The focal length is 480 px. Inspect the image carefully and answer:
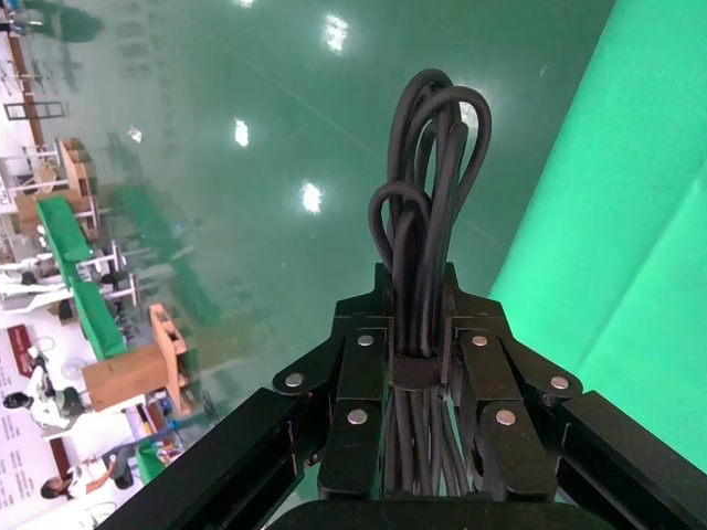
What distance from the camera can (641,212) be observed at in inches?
13.63

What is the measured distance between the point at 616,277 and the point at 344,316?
32.2 centimetres

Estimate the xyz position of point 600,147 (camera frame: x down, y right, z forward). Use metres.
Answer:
(-0.090, 0.190, 0.356)

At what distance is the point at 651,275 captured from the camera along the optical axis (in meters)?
0.354

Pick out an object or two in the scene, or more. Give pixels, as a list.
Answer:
- data cable (426, 178)

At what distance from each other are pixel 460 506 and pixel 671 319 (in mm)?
365

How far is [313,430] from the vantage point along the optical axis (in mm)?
109

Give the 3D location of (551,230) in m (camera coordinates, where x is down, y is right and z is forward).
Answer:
(-0.030, 0.174, 0.409)

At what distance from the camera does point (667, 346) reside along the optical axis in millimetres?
360

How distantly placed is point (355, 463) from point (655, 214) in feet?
1.138

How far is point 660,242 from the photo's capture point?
1.123 ft

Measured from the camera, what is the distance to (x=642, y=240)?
1.155 feet

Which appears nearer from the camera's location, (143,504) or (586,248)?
(143,504)

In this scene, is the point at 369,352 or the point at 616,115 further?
the point at 616,115

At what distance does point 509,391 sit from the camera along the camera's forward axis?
101 millimetres

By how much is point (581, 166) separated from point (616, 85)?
0.064m

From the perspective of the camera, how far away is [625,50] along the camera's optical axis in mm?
323
